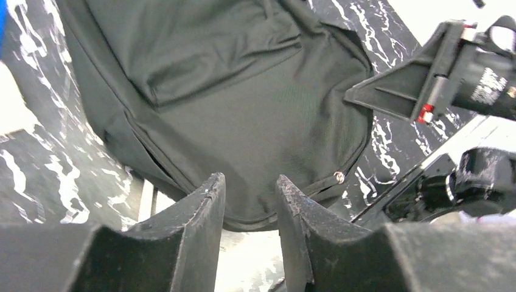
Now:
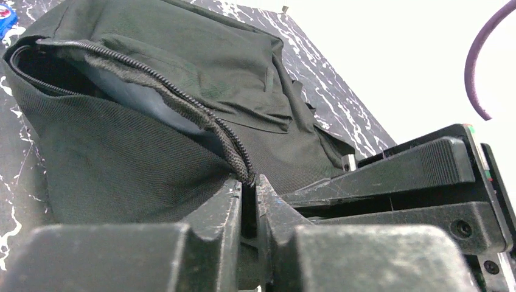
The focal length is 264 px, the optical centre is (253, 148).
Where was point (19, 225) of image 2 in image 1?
[77, 170]
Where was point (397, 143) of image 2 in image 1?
[419, 41]
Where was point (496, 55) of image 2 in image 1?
out of view
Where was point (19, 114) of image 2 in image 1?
[48, 84]
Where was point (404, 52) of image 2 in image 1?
out of view
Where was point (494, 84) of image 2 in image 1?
out of view
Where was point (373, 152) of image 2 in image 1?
[385, 59]
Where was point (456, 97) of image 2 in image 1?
out of view
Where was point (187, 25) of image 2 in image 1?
out of view
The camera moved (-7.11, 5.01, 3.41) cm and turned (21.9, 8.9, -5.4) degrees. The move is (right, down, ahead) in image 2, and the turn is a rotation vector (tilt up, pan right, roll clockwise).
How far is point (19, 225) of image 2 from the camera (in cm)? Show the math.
Match in image 1: (77, 170)
Lens distortion: small
Without the rotation = (77, 170) rotated by (-21.9, -8.9, 5.4) degrees = (-22, 267)
Parallax in y = 267 - 225 = 42 px
Pixels from centre = 267 - 148 = 119 px
Depth = (focal length * move down - pixels from centre * move ahead) / parallax = (264 * 5.01 - 119 * 3.41) / 42 = (1322.64 - 405.79) / 42 = 916.85 / 42 = 21.8 cm
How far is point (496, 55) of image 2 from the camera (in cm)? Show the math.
Match in image 1: out of view, so can't triangulate
Estimated depth ~ 49.9 cm
